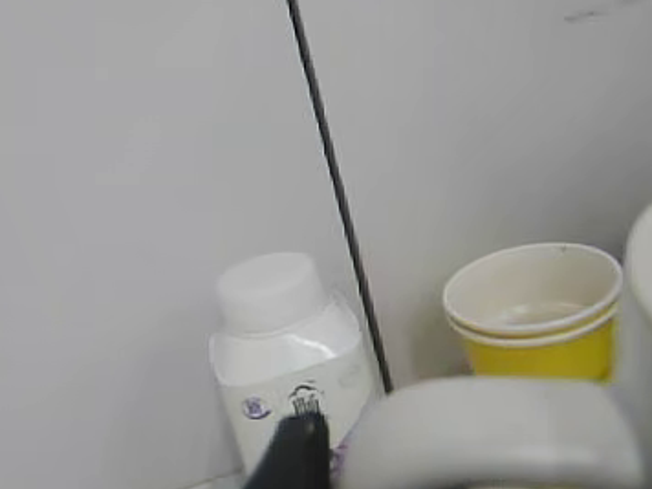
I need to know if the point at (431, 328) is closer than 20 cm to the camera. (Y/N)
N
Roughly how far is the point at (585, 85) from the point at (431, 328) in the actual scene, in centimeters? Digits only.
14
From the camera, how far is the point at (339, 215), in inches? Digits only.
16
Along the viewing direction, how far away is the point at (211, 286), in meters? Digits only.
0.41
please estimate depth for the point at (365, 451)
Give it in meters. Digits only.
0.09
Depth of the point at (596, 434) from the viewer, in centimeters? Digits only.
8
